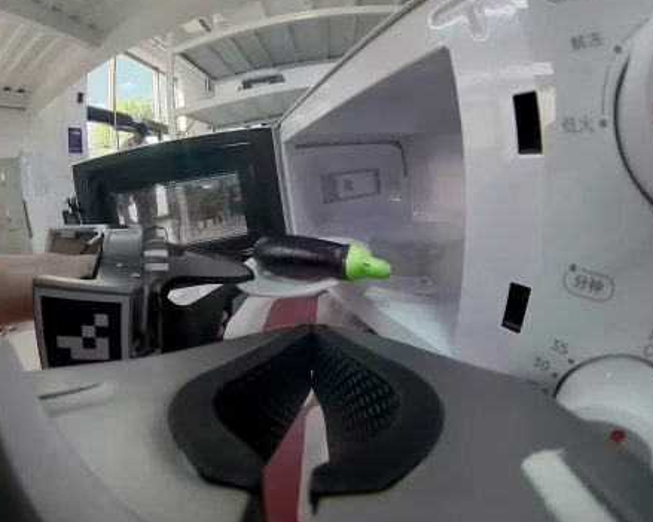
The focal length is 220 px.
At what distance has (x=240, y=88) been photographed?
3.517 ft

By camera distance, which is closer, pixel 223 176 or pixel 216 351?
pixel 216 351

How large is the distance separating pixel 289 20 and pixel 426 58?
1370 millimetres

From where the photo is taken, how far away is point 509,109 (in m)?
0.06

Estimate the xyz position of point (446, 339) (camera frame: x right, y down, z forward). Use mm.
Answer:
(84, 58, 149)

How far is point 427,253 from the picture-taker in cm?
28.2

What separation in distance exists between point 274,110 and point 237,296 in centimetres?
152.1

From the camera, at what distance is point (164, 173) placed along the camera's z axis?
0.27m

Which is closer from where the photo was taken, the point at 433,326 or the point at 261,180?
the point at 433,326

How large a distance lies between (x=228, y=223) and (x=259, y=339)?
28.8 cm

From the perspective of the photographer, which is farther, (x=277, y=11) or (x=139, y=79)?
(x=139, y=79)

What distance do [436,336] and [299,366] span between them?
107mm

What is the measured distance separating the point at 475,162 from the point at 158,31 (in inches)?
112.52

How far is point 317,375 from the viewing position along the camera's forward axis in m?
0.11

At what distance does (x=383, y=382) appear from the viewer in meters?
0.07

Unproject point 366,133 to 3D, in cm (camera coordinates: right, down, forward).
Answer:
(6.4, -19.2, 30.3)

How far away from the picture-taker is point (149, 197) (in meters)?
0.28

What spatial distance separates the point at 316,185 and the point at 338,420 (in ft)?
1.09

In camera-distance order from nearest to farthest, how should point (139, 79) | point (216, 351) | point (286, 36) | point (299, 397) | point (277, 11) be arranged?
point (216, 351) → point (299, 397) → point (286, 36) → point (277, 11) → point (139, 79)

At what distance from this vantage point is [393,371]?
2.89 inches

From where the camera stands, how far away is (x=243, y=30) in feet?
2.56

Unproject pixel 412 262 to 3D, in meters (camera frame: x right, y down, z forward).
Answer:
(0.105, 0.004, 0.268)

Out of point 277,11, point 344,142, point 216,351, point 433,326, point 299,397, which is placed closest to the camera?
point 216,351
